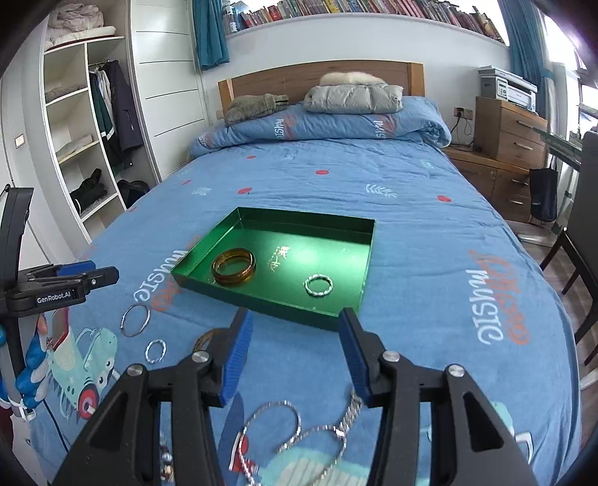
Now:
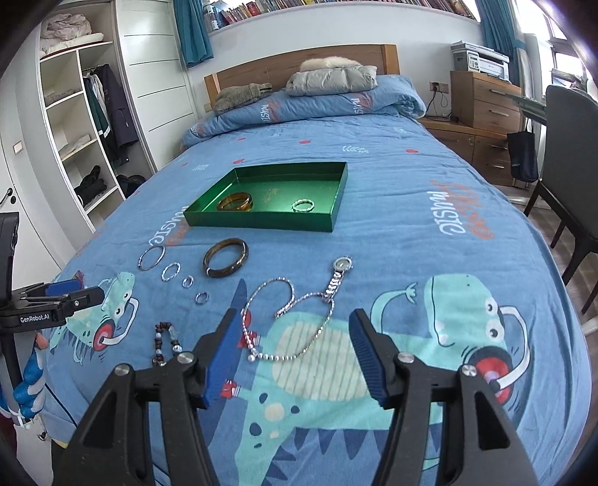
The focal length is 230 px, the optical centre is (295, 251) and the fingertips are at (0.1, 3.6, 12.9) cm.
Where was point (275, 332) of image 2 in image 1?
[276, 465]
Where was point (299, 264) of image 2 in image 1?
[310, 384]
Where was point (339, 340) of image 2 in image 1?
[346, 482]
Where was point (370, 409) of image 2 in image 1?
out of view
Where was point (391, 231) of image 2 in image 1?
[425, 338]
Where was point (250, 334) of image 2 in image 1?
[247, 462]
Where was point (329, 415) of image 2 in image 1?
out of view
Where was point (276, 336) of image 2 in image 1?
[277, 469]
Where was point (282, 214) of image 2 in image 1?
[292, 297]
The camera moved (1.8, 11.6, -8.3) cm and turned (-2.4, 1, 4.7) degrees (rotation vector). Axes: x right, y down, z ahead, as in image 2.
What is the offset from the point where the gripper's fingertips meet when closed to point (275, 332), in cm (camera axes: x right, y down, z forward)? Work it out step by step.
Same point in image 1: (276, 465)
Lens distortion: too large to triangulate
Depth ≈ 24.1 cm
Right of the camera ≈ -2.2 cm
Down from the camera ≈ 8.8 cm
From the fingertips = (right, down, depth) - fingertips = (-2.2, 8.8, 24.1) - (0.1, 3.6, 12.9) = (-2.3, 5.2, 11.2) cm
If I closed now, would that point be between the fingertips? no
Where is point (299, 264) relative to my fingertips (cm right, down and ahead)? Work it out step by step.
Same point in image 1: (310, 384)
Lens distortion: too large to triangulate
Depth ≈ 30.9 cm
Right of the camera = (x - centre x) * depth / focal length = (299 - 295) * 30.9 / 230 = 0.5 cm
Down from the camera = (y - centre y) * depth / focal length = (264 - 251) * 30.9 / 230 = 1.7 cm
From the fingertips = (right, down, depth) - fingertips = (0.5, 1.7, 30.9) - (0.1, 3.6, 12.9) = (0.4, -1.9, 18.0) cm
If I closed now, would that point be between the fingertips? no
